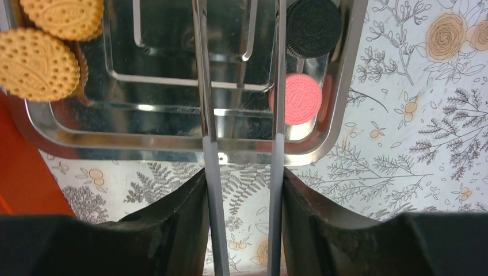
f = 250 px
(1) What about the pink cookie at x=302, y=87, within 5 centimetres of the jaw tips?
A) No B) Yes
Solution: A) No
(2) How far away is the tan-orange cookie at x=39, y=68 from the hand's fingertips?
A) 22.2 centimetres B) 31.8 centimetres C) 45.4 centimetres D) 15.5 centimetres
Solution: D) 15.5 centimetres
